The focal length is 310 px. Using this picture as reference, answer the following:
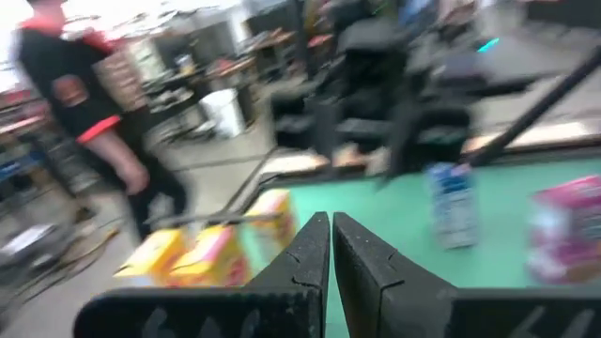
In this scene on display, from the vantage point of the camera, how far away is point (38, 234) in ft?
8.884

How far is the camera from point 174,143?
4.894 metres

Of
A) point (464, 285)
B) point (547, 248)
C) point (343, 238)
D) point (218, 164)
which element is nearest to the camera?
point (343, 238)

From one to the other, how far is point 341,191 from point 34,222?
3600mm

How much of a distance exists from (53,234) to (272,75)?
3.904m

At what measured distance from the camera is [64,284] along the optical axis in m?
2.205

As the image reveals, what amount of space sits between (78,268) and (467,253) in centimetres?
281.9

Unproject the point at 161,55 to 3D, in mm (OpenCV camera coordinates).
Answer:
(-1981, -1617, 4209)

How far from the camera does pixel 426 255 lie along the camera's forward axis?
1.499 feet

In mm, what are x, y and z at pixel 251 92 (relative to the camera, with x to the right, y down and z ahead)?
(-772, -1179, 4515)

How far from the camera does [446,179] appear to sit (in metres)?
0.409

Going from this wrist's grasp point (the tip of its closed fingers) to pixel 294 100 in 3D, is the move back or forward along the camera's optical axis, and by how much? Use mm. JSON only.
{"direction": "forward", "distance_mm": 177}

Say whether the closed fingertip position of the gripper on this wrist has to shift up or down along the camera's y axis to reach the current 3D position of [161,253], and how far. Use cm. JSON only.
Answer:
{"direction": "down", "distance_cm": 7.5}

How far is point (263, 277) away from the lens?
2.48 inches

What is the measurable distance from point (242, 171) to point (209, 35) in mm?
2903

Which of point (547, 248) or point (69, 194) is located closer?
point (547, 248)

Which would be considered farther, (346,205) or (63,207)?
(63,207)

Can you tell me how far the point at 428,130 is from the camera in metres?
0.270

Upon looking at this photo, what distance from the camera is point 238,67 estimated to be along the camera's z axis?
5.004 meters

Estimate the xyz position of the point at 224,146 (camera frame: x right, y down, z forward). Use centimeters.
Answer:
(-105.5, -33.6, 410.1)

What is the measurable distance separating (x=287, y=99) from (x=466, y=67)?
0.933 meters

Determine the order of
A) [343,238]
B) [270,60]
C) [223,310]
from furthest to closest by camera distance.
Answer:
1. [270,60]
2. [343,238]
3. [223,310]

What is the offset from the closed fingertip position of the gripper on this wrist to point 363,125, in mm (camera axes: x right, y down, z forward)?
(47, -63, 178)

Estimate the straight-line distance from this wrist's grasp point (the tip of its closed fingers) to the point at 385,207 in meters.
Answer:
0.503

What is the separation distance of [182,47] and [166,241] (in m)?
4.571

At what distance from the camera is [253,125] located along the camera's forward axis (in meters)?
4.602

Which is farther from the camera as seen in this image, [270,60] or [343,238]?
[270,60]
